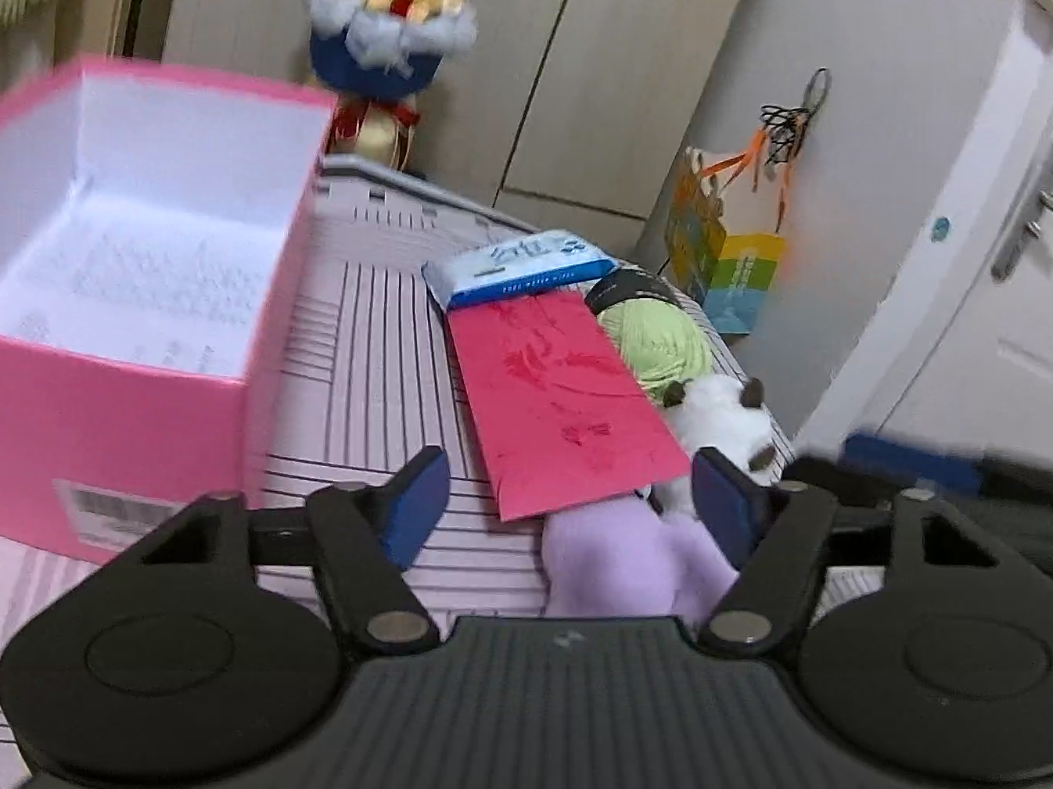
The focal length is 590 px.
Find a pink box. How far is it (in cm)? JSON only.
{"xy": [121, 214], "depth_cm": 32.4}
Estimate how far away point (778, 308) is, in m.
0.864
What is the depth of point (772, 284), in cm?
87.8
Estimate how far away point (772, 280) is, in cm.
87.9
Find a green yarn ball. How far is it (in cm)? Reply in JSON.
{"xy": [665, 349], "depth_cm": 34.7}
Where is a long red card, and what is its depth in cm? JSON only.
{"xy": [569, 430], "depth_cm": 27.5}
